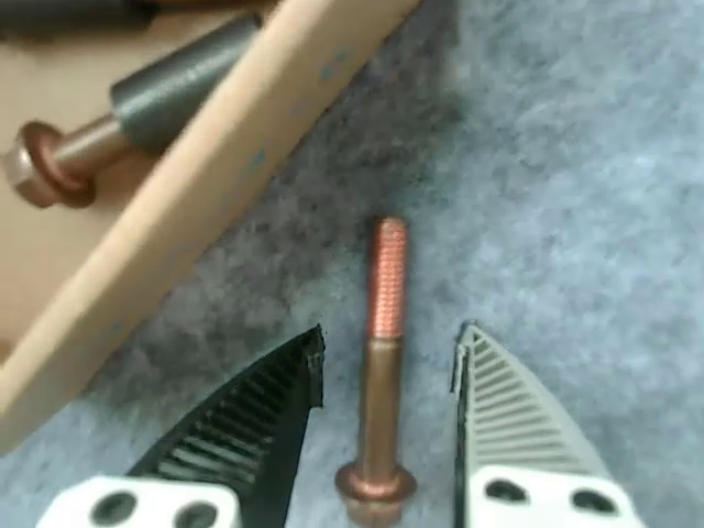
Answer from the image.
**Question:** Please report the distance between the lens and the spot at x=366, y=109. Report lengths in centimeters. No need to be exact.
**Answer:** roughly 12 cm

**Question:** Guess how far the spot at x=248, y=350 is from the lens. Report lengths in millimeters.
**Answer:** roughly 132 mm

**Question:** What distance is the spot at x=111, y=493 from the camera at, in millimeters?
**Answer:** roughly 73 mm

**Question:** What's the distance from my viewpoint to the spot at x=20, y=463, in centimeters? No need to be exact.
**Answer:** roughly 15 cm

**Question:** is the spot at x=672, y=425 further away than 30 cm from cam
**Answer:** no

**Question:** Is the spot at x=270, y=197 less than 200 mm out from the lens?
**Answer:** yes

